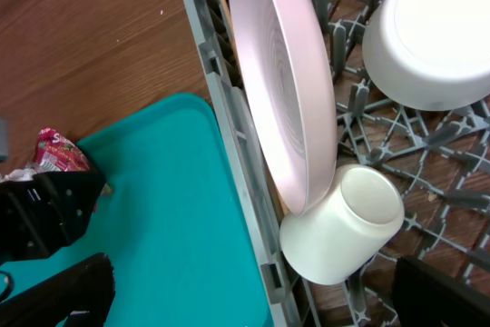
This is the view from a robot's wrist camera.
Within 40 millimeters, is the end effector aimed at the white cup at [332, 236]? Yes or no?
no

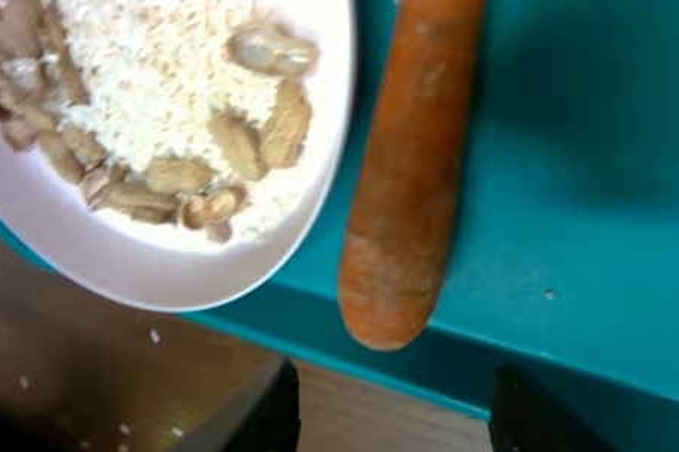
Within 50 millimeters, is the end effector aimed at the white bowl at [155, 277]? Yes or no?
no

